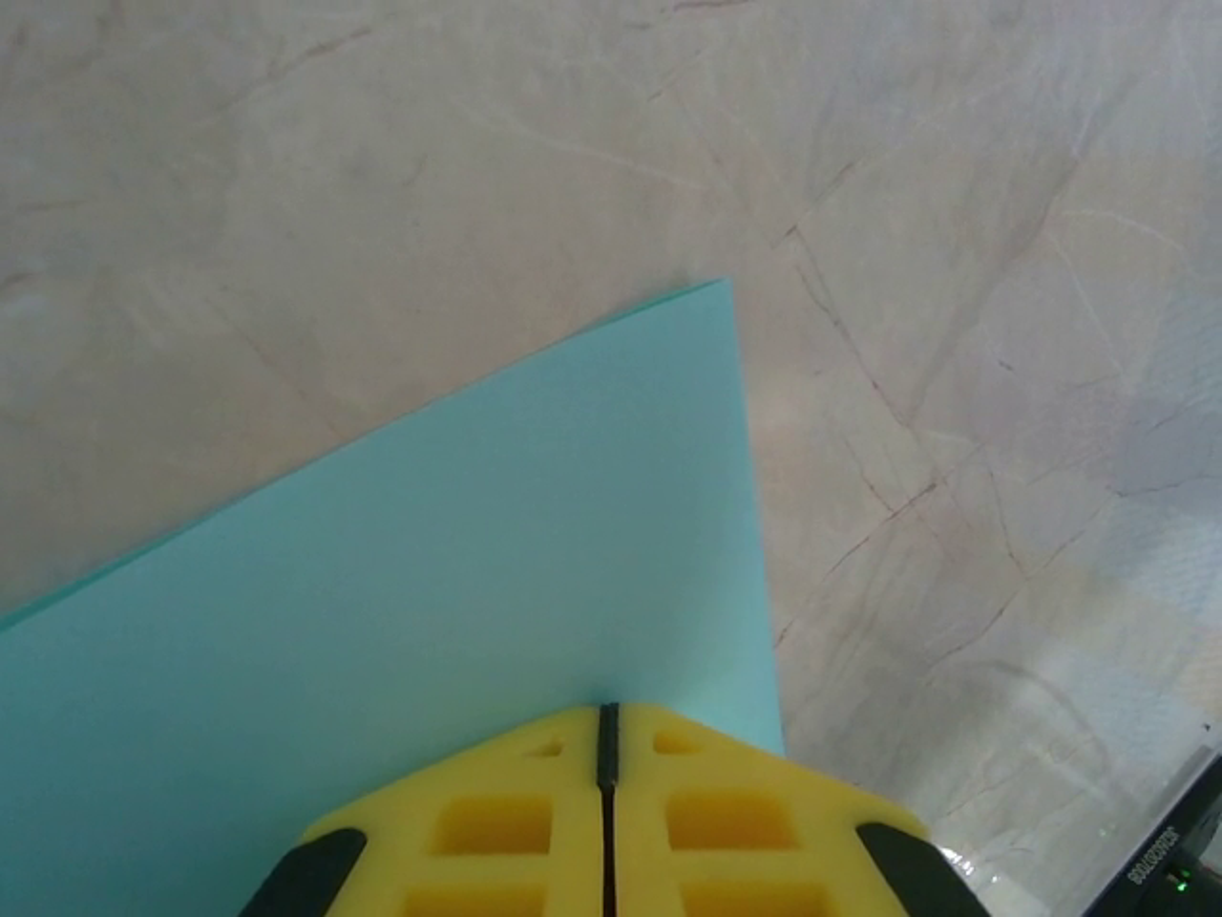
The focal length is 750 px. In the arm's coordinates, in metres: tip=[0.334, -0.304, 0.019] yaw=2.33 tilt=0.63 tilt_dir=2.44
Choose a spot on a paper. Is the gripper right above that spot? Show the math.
Paper: at (531, 549)
Spot straight below the gripper: (602, 740)
Error right in the picture: about -0.009 m
Error up in the picture: about 0.031 m
Picture right, in the arm's axes = (cos(yaw), sin(yaw)) = (cos(2.33), sin(2.33)) = (-0.688, 0.725)
Picture up, in the arm's axes = (-sin(yaw), cos(yaw)) = (-0.725, -0.688)
Move = error right * picture right + error up * picture up = -0.009 * (-0.688, 0.725) + 0.031 * (-0.725, -0.688) = (-0.016, -0.028) m
Target = tip + move = (0.334, -0.304) + (-0.016, -0.028) = (0.318, -0.332) m
Length of the move = sqrt((-0.016)^2 + (-0.028)^2) = 0.032 m
Lined up (within 0.02 m)? 0.032 >= 0.02, so no
